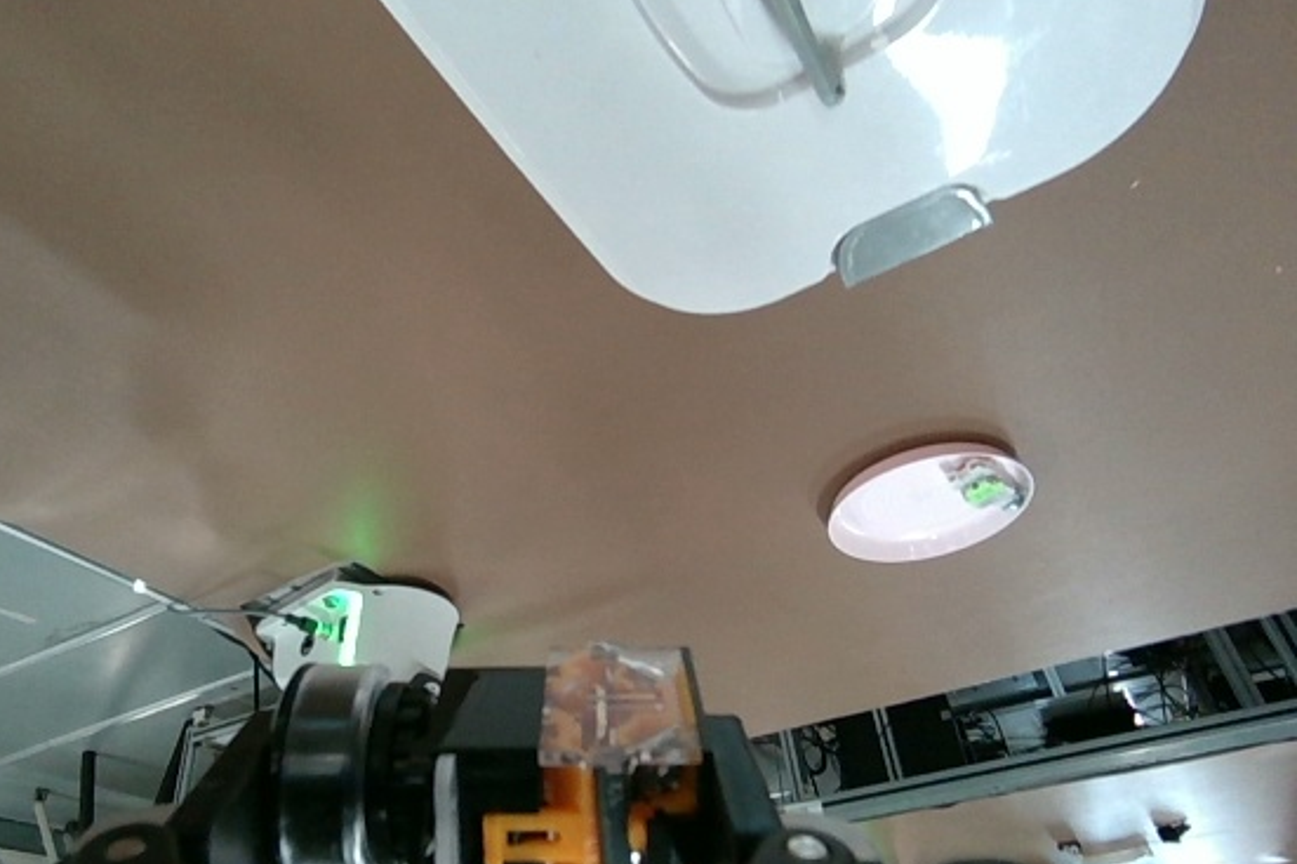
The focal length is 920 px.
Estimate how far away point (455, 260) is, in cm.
58.1
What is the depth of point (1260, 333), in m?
0.682
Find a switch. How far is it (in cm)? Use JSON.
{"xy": [617, 754], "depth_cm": 13.0}
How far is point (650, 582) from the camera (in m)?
0.955
